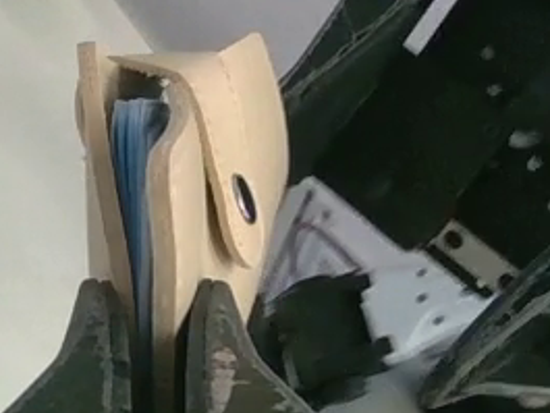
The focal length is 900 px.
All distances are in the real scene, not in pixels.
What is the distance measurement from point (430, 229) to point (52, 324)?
0.390 metres

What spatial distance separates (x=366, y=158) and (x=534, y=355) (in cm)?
7.5

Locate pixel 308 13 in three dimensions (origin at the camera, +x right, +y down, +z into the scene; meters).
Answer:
(0.030, -0.189, 0.882)

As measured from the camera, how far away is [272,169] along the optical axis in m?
0.184

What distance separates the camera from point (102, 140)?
12.5cm

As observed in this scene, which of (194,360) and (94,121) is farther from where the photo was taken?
(94,121)

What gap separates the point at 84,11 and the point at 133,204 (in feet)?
2.288

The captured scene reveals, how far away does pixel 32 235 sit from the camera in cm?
61.8

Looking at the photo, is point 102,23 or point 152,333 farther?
point 102,23

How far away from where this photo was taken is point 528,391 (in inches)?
9.41

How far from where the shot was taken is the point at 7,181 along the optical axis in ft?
2.031

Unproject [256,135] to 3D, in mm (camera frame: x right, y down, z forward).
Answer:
(-4, -14, 173)

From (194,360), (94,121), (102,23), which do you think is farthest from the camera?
(102,23)

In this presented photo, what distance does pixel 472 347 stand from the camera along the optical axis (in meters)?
0.200

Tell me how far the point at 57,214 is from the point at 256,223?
507 mm

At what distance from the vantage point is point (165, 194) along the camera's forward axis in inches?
4.80

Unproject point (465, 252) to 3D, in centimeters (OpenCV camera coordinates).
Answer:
(5.5, 1.3, 27.4)

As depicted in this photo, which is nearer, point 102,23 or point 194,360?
point 194,360

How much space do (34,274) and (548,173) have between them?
1.384 feet

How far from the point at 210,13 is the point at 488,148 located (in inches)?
26.71

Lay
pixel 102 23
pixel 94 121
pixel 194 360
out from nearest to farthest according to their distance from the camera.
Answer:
pixel 194 360
pixel 94 121
pixel 102 23

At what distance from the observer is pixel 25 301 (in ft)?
1.930

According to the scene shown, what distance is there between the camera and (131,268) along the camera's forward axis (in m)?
0.123
